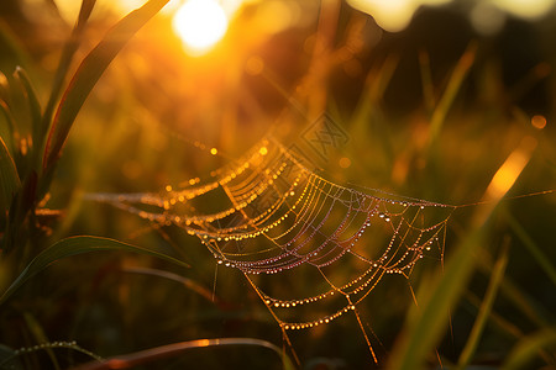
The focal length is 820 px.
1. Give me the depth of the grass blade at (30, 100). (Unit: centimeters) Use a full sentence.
From the viewpoint of this photo, the grass blade at (30, 100) is 43.4 cm away.
